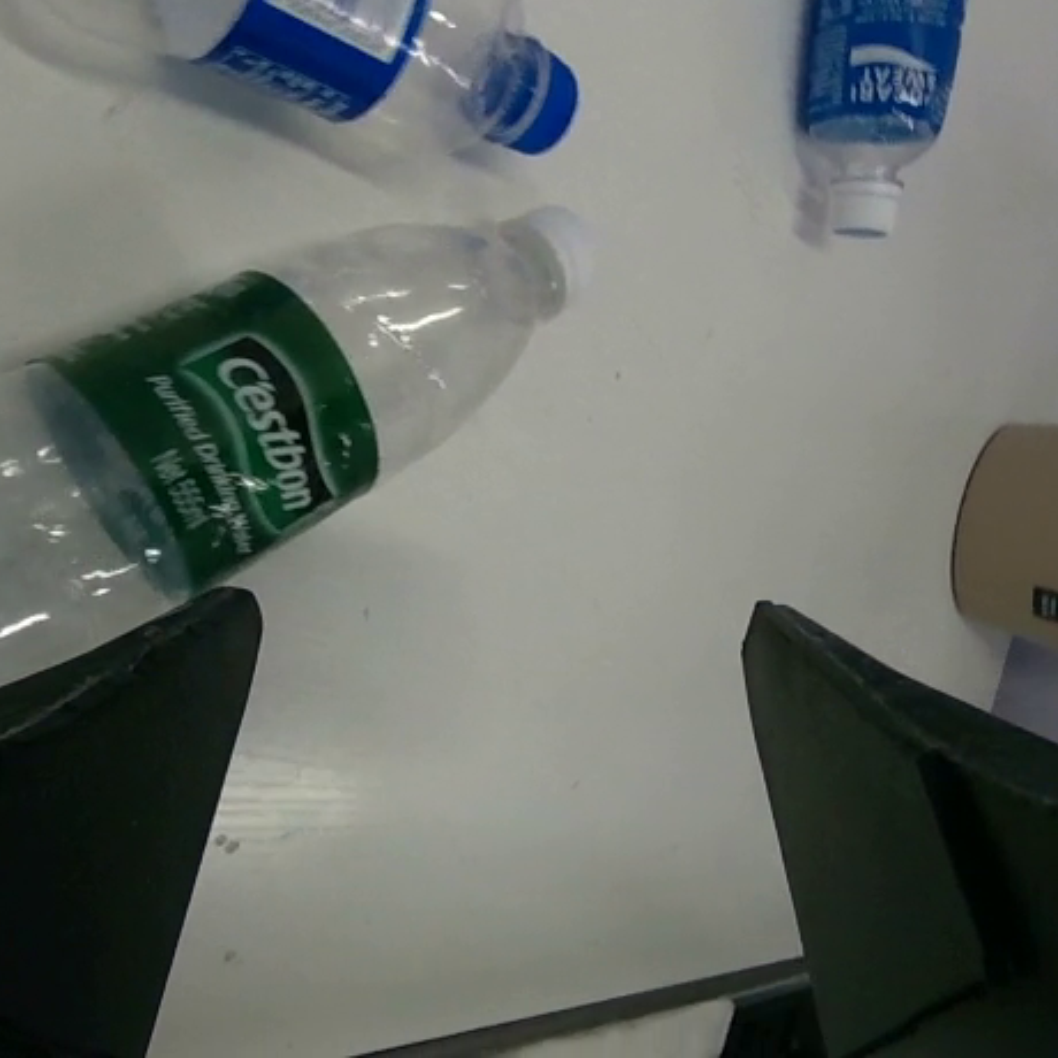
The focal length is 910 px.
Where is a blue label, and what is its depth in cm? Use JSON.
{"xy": [888, 12], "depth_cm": 37.7}
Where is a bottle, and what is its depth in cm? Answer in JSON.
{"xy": [5, 527], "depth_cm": 21.0}
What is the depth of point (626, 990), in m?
0.46
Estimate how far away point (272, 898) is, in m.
0.30
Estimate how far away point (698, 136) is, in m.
0.38
